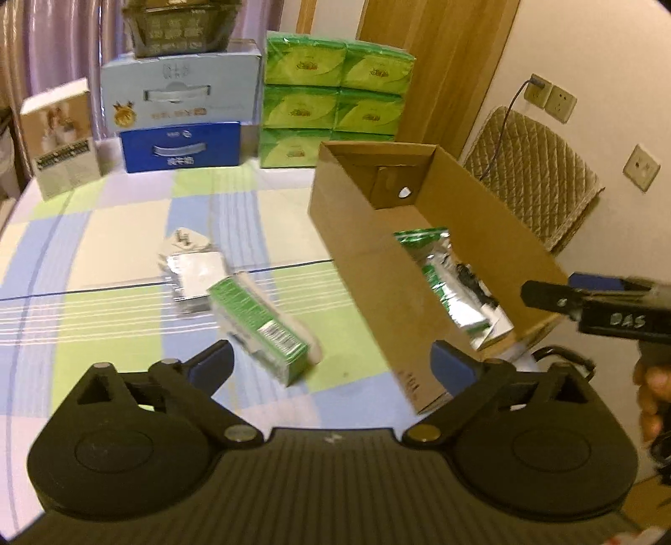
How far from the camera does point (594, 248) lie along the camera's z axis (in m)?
0.623

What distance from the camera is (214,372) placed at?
11.2 cm

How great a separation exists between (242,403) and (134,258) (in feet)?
0.777

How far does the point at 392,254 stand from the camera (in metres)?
0.291

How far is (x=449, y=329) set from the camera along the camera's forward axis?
24.0 centimetres

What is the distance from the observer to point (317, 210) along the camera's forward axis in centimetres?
43.4

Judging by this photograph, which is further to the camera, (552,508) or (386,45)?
(386,45)

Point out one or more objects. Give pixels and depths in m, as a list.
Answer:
- green box (262, 331): 0.273 m

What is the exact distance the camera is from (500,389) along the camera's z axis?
0.080 meters

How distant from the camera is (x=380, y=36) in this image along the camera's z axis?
0.598m

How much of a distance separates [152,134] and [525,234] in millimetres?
570

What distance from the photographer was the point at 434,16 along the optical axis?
1.950ft

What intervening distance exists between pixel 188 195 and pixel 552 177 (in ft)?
2.590

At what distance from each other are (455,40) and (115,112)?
0.839 metres

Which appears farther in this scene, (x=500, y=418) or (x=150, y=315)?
(x=150, y=315)

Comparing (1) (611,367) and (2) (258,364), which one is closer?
(2) (258,364)

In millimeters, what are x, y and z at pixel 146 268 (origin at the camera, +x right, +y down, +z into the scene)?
(-250, -8, 343)

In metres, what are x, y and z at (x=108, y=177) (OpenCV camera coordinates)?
(-0.420, -0.172, 0.427)
